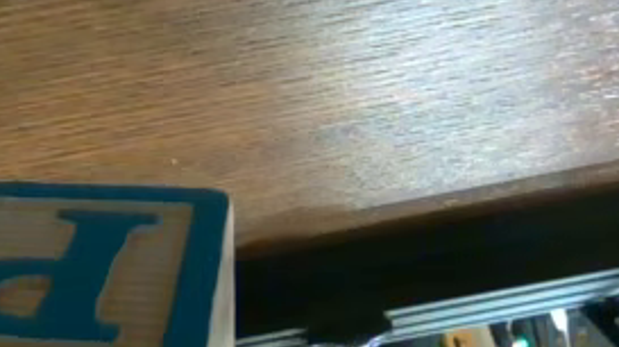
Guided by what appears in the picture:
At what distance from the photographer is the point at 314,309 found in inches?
7.17

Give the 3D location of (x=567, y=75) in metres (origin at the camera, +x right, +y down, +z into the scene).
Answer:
(0.038, -0.015, 0.122)

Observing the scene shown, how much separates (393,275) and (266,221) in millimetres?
44

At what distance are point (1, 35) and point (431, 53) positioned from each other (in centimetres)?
5.7

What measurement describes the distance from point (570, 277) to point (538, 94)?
0.084 m

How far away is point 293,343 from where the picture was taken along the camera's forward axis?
0.616 feet

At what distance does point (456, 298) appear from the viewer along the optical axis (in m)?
0.191

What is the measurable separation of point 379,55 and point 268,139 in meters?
0.025

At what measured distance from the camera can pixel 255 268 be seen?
0.181 meters

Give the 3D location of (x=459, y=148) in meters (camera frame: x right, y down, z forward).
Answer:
(0.026, -0.004, 0.142)

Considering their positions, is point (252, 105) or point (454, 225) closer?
point (252, 105)

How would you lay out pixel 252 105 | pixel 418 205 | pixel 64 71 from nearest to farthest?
pixel 64 71 < pixel 252 105 < pixel 418 205

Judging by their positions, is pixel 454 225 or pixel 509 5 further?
pixel 454 225

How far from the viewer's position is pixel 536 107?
5.18 inches

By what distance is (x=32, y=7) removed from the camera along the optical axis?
72mm

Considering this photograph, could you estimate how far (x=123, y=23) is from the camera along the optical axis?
79 millimetres

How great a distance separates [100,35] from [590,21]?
0.214 feet

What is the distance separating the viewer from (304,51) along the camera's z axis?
95 mm

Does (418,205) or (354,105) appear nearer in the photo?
(354,105)

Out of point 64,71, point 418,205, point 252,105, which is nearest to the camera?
point 64,71

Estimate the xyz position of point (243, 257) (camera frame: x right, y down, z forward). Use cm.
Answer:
(-1.6, 2.0, 17.8)

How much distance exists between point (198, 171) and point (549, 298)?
125 mm

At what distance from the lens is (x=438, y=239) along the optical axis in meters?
0.190
